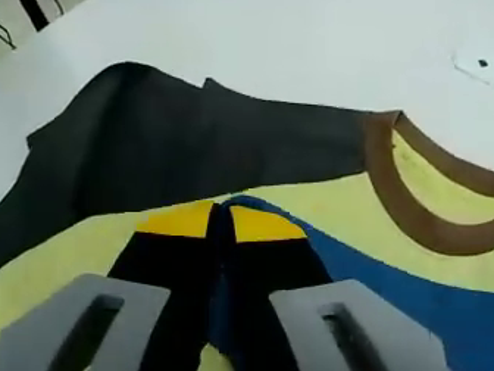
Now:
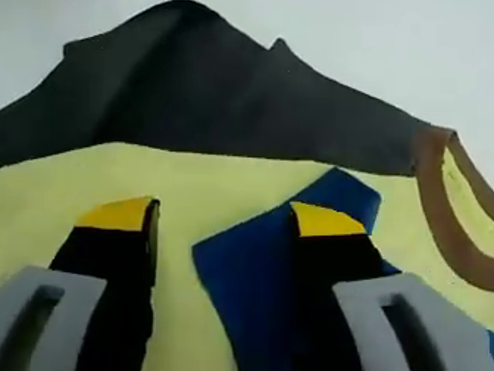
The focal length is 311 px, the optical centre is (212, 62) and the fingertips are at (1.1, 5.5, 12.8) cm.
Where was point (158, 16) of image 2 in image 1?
[100, 84]
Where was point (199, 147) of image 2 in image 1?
[164, 201]
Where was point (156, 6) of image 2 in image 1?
[95, 77]
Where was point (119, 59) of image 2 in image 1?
[76, 136]
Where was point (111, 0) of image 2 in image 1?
[60, 76]
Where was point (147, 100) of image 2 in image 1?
[110, 168]
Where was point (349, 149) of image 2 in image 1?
[298, 164]
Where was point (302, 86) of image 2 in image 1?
[241, 115]
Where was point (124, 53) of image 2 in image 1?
[79, 129]
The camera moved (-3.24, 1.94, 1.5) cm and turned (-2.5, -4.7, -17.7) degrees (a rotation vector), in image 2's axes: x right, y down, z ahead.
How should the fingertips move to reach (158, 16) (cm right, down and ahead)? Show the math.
Match in image 1: (100, 84)
Lens distortion: too large to triangulate
Depth ≈ 24.7 cm
Right of the camera = (x − centre x) × depth ÷ focal length = (158 − 212) × 24.7 ÷ 311 = -4.3 cm
Down from the camera = (y − centre y) × depth ÷ focal length = (16 − 62) × 24.7 ÷ 311 = -3.7 cm
Offset = (right, down, depth) − fingertips = (-4.3, -3.7, 24.7) − (1.1, 5.5, 12.8) = (-5.4, -9.2, 11.9) cm
Would the fingertips close on that exact spot? no
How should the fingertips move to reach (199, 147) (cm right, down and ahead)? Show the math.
Match in image 1: (164, 201)
Lens distortion: too large to triangulate
Depth ≈ 17.1 cm
Right of the camera = (x − centre x) × depth ÷ focal length = (199 − 212) × 17.1 ÷ 311 = -0.7 cm
Down from the camera = (y − centre y) × depth ÷ focal length = (147 − 62) × 17.1 ÷ 311 = 4.7 cm
Offset = (right, down, depth) − fingertips = (-0.7, 4.7, 17.1) − (1.1, 5.5, 12.8) = (-1.8, -0.8, 4.3) cm
Would the fingertips close on that exact spot? no
